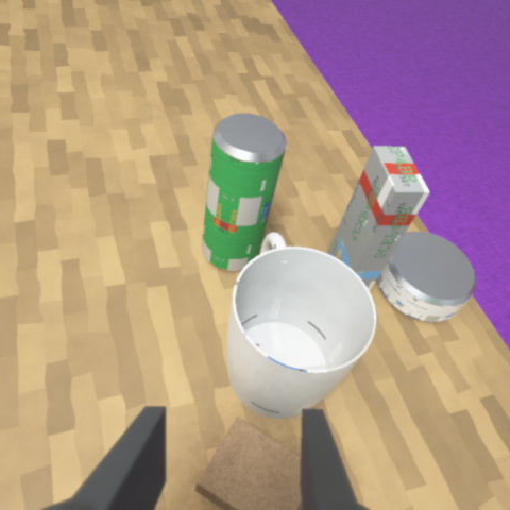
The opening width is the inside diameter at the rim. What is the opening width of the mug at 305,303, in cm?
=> 8.9 centimeters
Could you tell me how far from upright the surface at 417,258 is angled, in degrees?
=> 90°
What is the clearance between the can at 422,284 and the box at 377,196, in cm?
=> 2.3 centimeters
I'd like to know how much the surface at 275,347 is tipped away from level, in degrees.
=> 0°
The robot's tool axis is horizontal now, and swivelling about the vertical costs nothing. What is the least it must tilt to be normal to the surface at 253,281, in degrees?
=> 2°
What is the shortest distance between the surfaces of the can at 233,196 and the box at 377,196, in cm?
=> 6.0 centimeters
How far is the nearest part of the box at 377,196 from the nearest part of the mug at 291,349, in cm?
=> 3.4 centimeters
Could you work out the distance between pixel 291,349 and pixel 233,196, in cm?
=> 13.0 centimeters
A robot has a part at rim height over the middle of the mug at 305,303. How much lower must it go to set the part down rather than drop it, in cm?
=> 9.0 centimeters
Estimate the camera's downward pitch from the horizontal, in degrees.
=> 50°
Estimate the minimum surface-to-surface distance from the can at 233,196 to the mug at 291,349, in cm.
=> 1.4 centimeters
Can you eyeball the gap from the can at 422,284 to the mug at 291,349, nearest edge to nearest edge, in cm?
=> 8.3 centimeters
